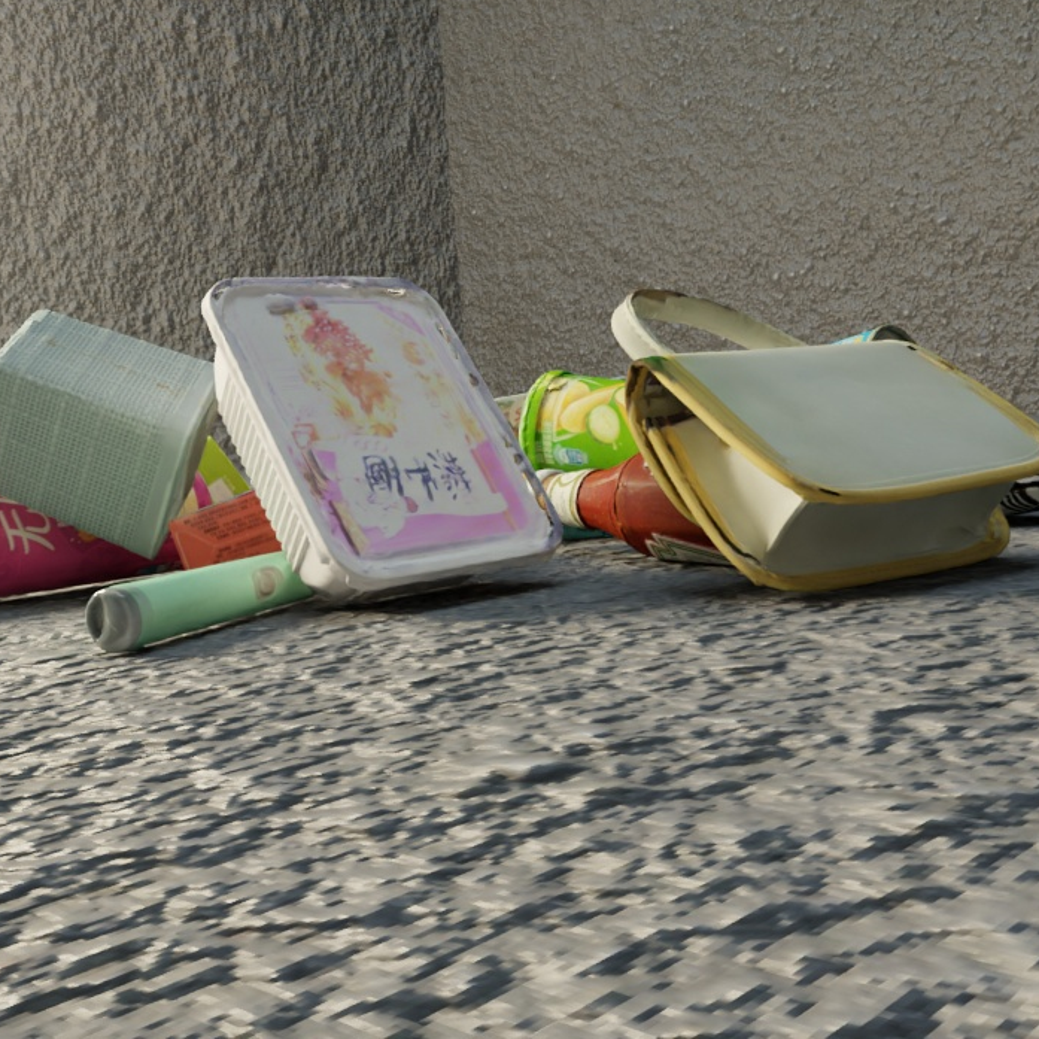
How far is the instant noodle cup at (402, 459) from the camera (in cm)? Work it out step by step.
Edges: (296, 277), (441, 584)
True span ≈ 16.2 cm
Span in the image = sqrt((441 - 296)^2 + (584 - 277)^2) = 340 px
Focal length ≈ 1370 px
Distance from the camera = focal length * true span / span in the image = 1370 * 16.2 / 340 = 65.3 cm
